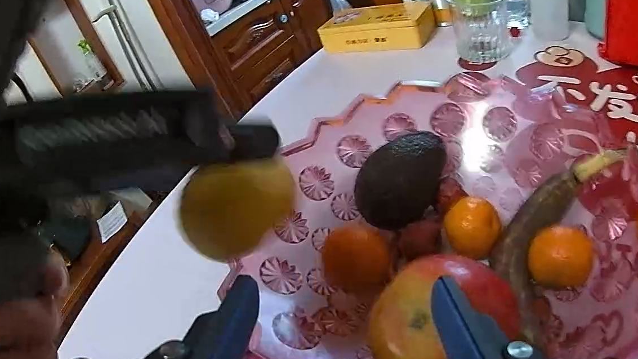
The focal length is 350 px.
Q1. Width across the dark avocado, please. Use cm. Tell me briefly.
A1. Somewhere near 6 centimeters.

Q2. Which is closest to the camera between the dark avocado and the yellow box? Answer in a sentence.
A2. That's the dark avocado.

